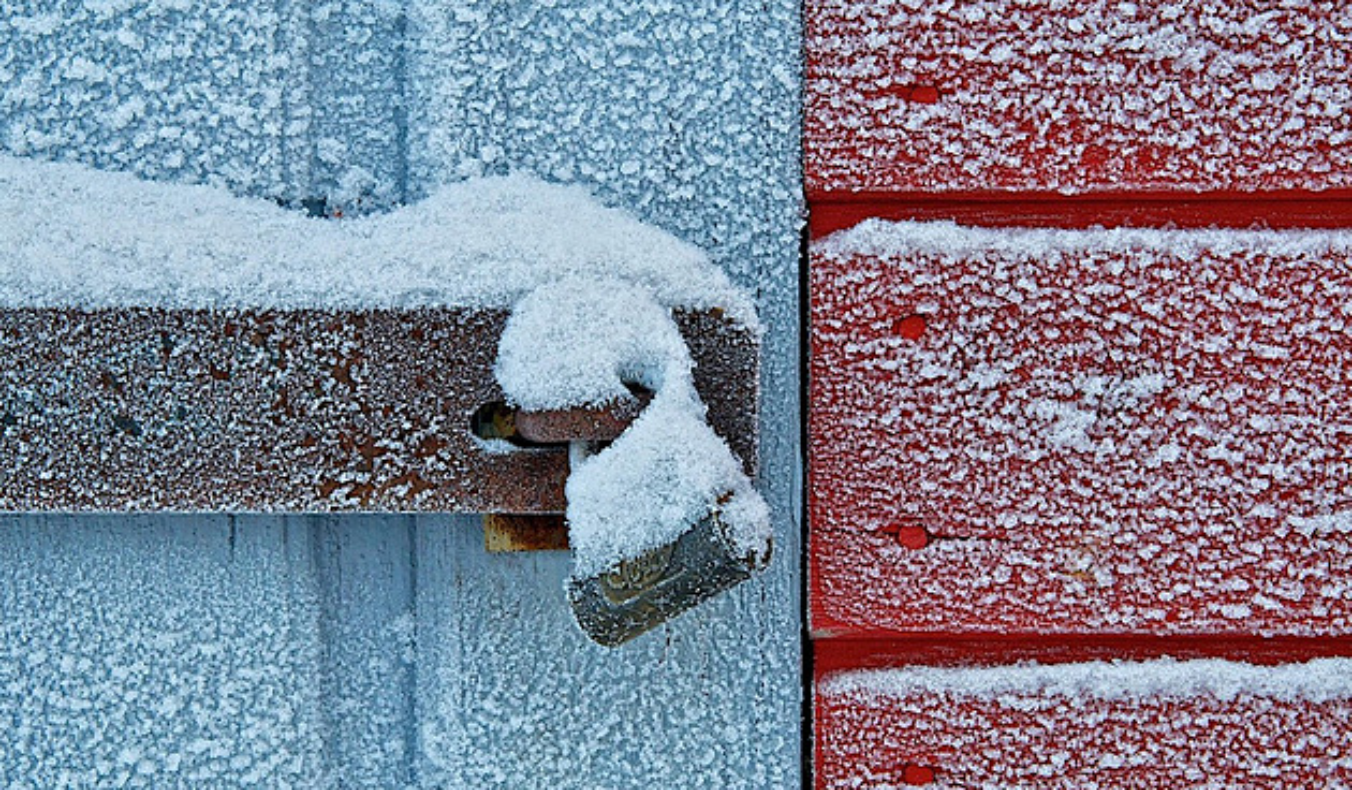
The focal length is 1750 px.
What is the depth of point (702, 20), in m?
0.483
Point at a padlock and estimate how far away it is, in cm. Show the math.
Position in the image: (649, 471)
Edges: (563, 282), (687, 608)
Size in pixels = sqrt((687 - 563)^2 + (608 - 282)^2) = 349 px
Actual size: about 8.5 cm
Distance from the camera = focal length * actual size / size in pixels = 1750 * 8.5 / 349 = 42.6 cm
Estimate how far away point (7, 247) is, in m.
0.449
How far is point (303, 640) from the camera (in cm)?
49.9
